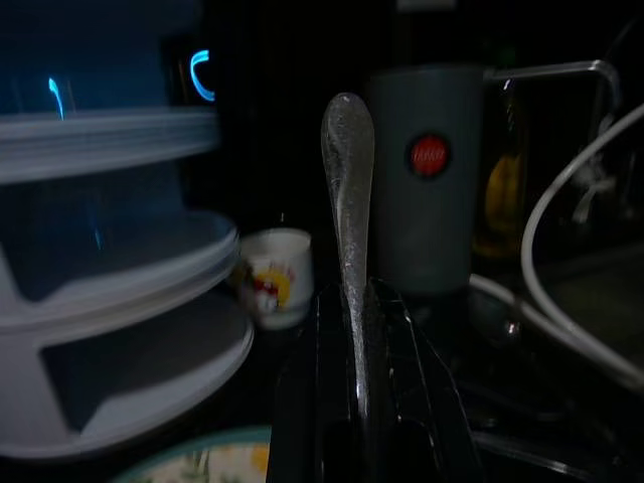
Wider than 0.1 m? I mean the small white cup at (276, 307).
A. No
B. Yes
A
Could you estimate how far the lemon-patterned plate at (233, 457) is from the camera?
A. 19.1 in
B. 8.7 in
B
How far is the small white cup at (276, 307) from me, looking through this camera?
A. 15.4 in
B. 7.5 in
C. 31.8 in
A
